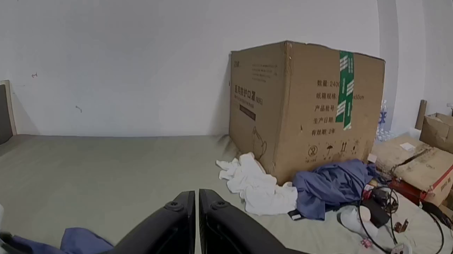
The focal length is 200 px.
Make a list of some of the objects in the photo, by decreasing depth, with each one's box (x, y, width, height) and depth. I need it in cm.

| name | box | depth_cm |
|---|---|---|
| white cloth | [216, 153, 82, 62] | 65.3 |
| large cardboard box | [229, 42, 156, 142] | 57.5 |
| dark blue cloth | [292, 159, 84, 61] | 51.1 |

